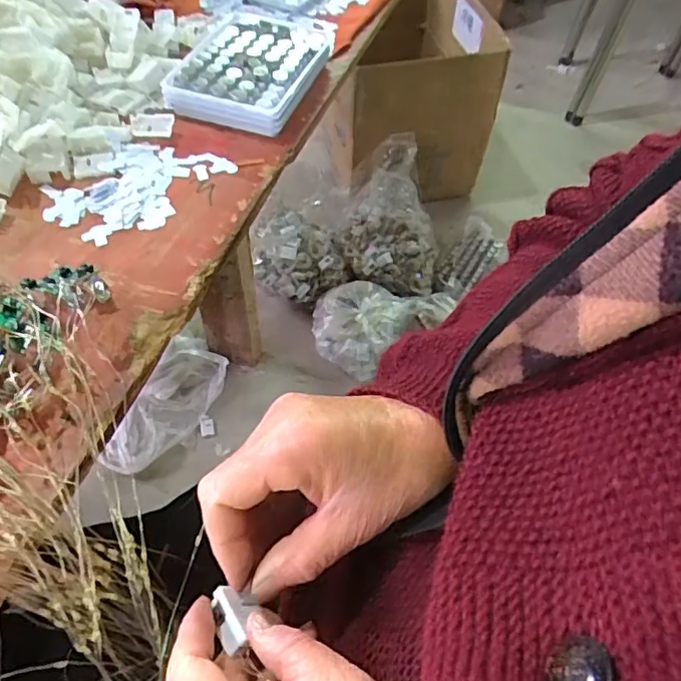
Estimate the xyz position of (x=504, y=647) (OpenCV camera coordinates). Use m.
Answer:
(0.048, 0.090, 0.166)

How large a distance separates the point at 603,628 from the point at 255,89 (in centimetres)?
39.3

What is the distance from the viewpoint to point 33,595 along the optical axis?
0.23 m

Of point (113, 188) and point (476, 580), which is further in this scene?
point (113, 188)

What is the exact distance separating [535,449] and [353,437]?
0.08 m

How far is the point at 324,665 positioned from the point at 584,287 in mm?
163

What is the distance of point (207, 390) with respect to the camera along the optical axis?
89.1 centimetres

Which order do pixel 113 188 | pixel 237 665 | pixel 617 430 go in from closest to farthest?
pixel 617 430, pixel 237 665, pixel 113 188

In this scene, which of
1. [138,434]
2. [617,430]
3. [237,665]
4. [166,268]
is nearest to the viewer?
[617,430]

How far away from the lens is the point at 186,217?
358mm

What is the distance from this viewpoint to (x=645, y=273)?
155mm

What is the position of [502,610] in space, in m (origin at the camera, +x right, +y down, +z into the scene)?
(0.050, 0.082, 0.173)

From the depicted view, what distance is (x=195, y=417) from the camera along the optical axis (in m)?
0.87

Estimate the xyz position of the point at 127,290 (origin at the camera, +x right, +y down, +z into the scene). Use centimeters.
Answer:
(-12.2, -2.9, 31.7)

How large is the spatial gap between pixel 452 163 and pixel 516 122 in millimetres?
266

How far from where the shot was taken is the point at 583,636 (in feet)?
0.52

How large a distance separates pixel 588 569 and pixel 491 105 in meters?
1.06

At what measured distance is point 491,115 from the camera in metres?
1.07

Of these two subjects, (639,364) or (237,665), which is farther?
(237,665)

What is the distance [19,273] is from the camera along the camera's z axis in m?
0.32

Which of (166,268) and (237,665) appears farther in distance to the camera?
(166,268)

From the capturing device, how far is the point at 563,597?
167 mm

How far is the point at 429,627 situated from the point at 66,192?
336mm
